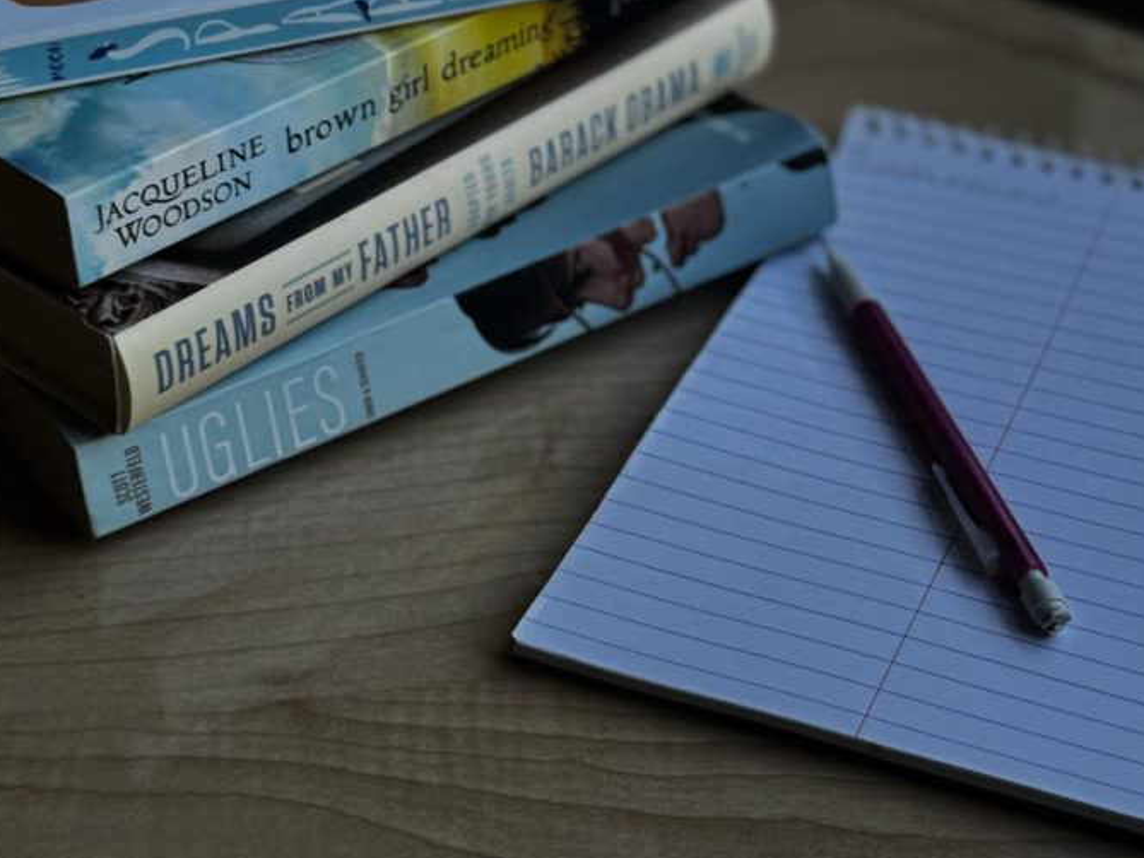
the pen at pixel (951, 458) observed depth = 68.7 centimetres.
